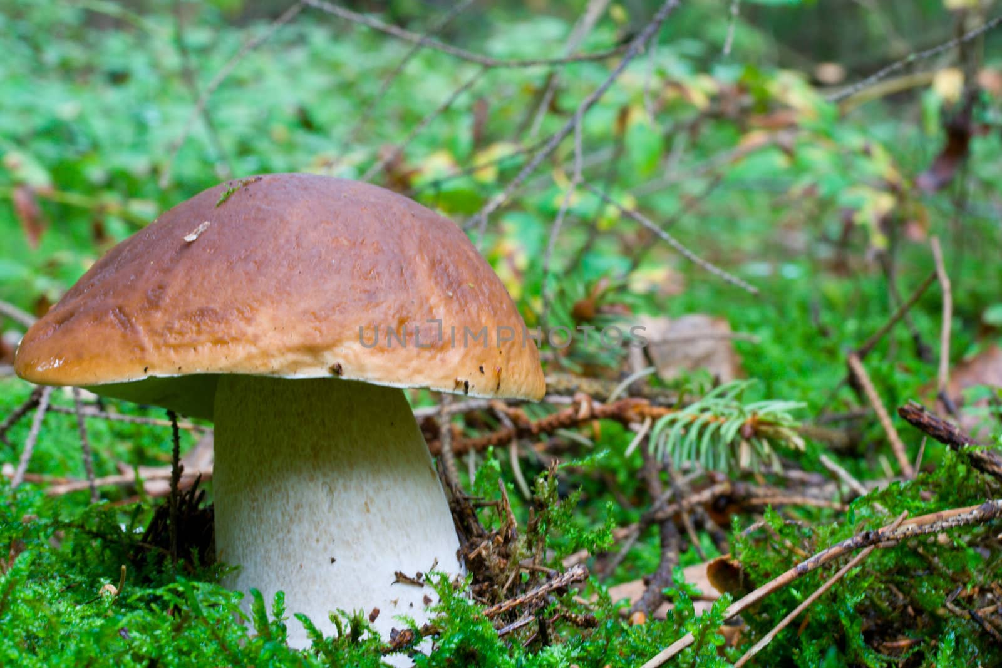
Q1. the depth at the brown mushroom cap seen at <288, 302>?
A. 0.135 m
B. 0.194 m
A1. B. 0.194 m

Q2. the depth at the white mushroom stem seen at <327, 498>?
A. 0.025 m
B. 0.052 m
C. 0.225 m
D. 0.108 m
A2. C. 0.225 m

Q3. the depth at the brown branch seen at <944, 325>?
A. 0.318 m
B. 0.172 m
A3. A. 0.318 m

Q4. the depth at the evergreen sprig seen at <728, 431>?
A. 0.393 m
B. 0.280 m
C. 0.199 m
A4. B. 0.280 m

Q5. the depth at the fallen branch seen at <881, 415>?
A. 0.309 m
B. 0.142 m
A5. A. 0.309 m

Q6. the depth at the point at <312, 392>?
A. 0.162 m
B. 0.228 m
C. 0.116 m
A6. B. 0.228 m

